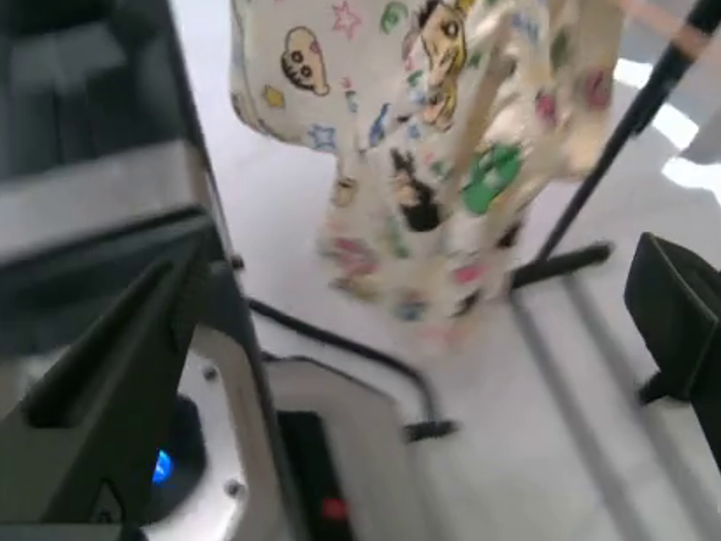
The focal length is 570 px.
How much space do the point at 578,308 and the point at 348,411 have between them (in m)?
0.644

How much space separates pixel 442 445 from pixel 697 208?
877 mm

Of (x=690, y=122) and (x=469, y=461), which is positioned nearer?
(x=469, y=461)

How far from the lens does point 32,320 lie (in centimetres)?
34.7

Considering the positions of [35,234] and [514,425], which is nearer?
[35,234]

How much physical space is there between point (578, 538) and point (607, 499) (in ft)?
0.307

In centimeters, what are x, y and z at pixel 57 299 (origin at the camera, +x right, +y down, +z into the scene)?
(-18.2, 1.7, 34.3)

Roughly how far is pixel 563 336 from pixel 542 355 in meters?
0.069

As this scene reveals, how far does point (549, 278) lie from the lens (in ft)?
4.072

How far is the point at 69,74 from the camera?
1.251 feet

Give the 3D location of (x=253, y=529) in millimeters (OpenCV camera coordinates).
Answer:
(-53, 128, 280)

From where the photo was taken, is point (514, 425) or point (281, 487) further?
point (514, 425)

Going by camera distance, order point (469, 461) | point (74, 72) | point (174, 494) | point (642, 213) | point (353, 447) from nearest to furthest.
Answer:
point (174, 494), point (74, 72), point (353, 447), point (469, 461), point (642, 213)

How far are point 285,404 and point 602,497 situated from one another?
638 mm

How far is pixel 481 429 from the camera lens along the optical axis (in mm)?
1073

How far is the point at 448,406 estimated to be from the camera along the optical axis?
3.567ft

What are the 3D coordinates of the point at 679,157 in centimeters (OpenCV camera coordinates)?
(81.9, -29.1, 142.0)

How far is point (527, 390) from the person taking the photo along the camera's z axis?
3.664 feet

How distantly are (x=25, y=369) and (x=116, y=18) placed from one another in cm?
24.6

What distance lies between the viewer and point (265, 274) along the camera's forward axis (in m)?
1.183

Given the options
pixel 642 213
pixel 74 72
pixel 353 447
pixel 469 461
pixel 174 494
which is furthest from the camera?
pixel 642 213

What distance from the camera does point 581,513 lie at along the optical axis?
3.326ft

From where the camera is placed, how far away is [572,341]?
1174 mm
